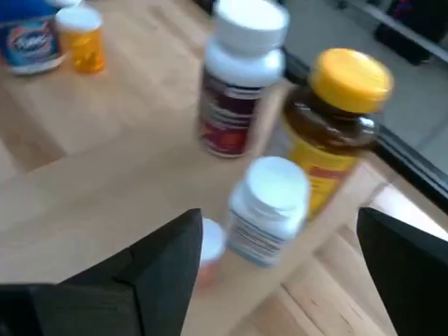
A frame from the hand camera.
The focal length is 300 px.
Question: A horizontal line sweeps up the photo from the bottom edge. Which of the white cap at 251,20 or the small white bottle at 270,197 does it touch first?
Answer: the small white bottle

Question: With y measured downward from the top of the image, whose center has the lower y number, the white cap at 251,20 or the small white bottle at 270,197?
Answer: the white cap

